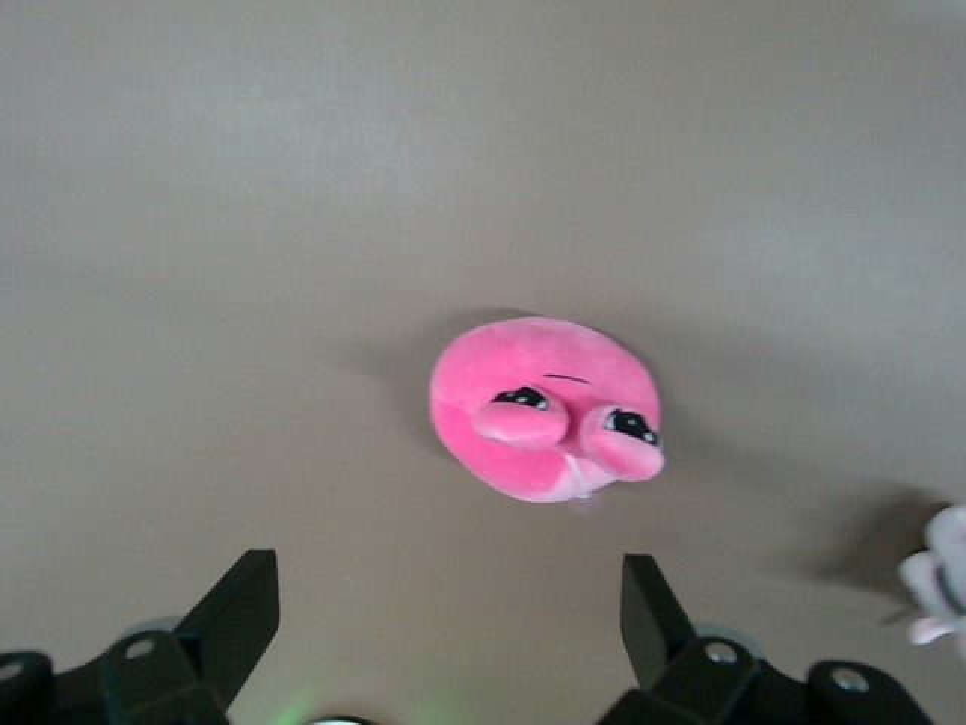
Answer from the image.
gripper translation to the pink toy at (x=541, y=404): Right 1.8 in, up 0.8 in, forward 8.9 in
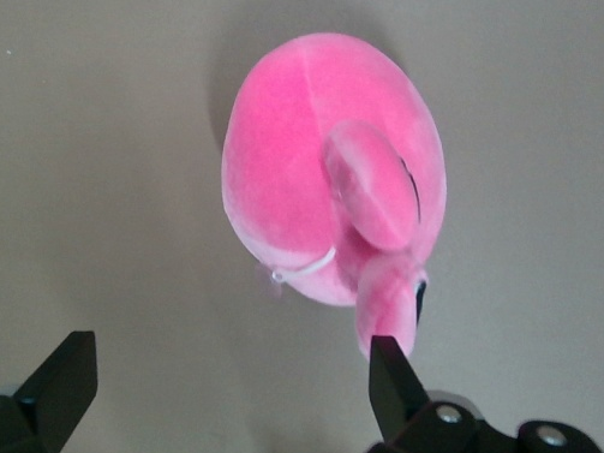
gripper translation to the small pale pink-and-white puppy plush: Right 1.8 in, up 2.5 in, forward 2.6 in
